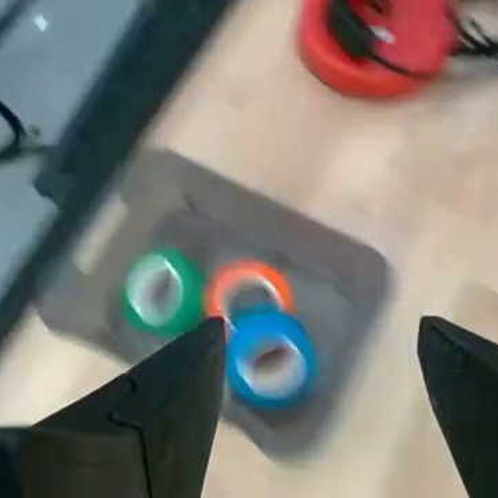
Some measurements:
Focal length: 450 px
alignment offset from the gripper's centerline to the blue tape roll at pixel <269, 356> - left: 1.7 cm; down: 11.0 cm
